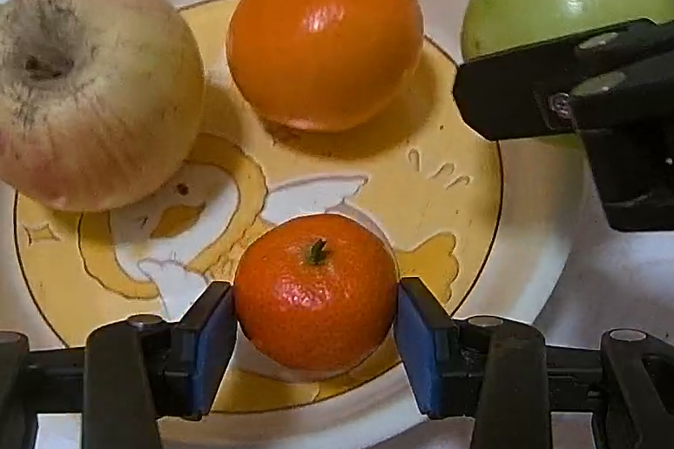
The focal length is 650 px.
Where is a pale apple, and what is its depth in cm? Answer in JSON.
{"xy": [84, 88], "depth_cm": 15.9}
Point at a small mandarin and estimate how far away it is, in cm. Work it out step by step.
Pixel: (315, 292)
Opposite edges: (259, 351), (376, 234)
Apparent size = √((376 − 259)² + (351 − 234)²) = 165 px
Actual size ≈ 3.7 cm
Distance from the camera = focal length × actual size ÷ apparent size = 650 × 3.7 ÷ 165 = 14.6 cm
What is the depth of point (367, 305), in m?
0.136
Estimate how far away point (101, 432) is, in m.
0.072
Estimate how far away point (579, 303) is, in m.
0.180
